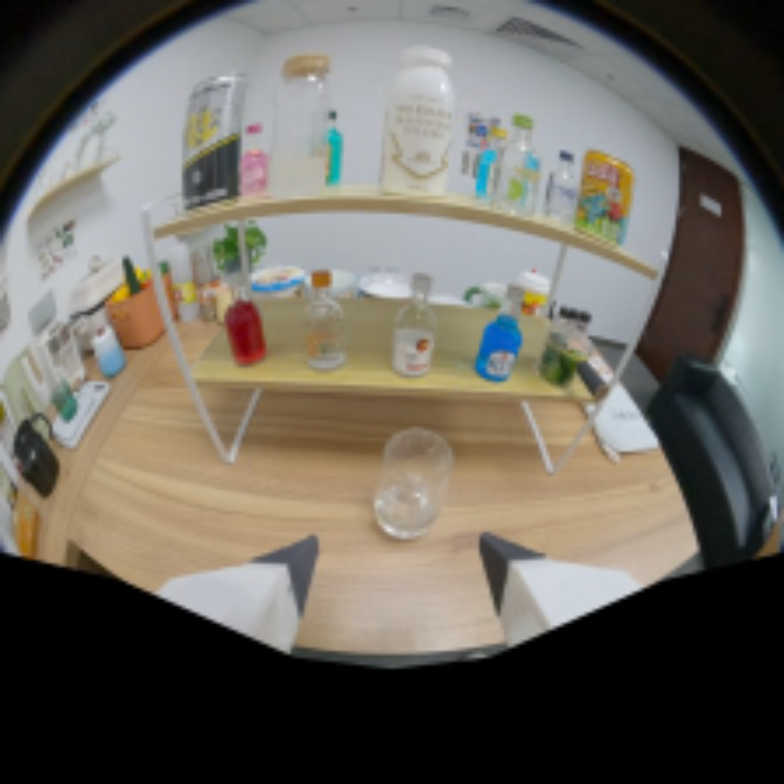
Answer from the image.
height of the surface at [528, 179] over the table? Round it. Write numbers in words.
Fourteen inches.
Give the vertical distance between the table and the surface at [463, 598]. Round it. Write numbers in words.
Zero inches.
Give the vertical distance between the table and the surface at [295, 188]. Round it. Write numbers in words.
Thirteen inches.
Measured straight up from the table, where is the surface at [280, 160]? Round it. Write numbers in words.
Fourteen inches.
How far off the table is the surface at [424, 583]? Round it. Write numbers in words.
Zero inches.
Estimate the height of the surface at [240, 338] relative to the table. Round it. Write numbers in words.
Eight inches.
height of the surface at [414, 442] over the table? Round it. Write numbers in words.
Five inches.
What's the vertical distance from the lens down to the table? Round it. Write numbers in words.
Fourteen inches.
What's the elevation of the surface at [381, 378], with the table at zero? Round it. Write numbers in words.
Six inches.
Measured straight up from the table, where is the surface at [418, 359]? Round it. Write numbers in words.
Seven inches.
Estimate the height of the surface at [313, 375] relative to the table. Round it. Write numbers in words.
Six inches.
